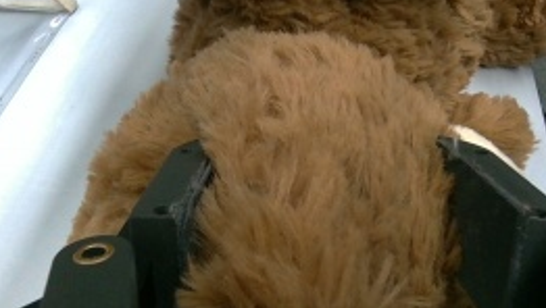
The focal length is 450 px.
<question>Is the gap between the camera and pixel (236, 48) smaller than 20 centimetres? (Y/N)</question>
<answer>Y</answer>
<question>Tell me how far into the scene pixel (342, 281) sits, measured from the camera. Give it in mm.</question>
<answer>Around 79 millimetres</answer>
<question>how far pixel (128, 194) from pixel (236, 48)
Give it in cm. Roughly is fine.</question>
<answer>Around 5 centimetres</answer>
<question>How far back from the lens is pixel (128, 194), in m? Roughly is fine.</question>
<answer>Around 0.11 metres</answer>
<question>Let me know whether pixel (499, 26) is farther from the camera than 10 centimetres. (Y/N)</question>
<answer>Y</answer>
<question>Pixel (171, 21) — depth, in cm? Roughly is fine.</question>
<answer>Around 30 centimetres</answer>
